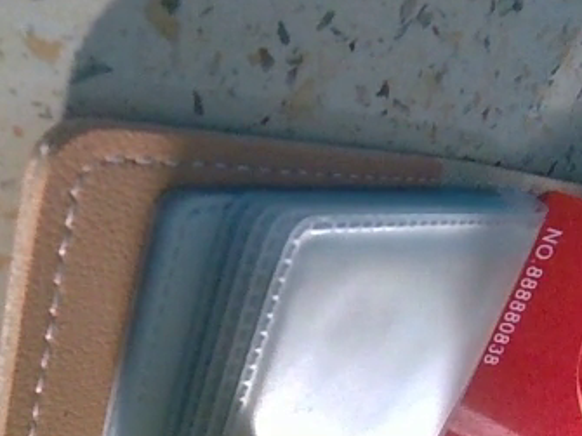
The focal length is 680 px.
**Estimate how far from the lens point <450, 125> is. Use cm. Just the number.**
9.9

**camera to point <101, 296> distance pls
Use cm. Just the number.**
6.4

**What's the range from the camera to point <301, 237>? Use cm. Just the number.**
6.7

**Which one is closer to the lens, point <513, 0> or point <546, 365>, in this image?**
point <513, 0>

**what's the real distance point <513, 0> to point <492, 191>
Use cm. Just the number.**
2.8

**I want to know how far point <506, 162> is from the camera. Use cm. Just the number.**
11.4

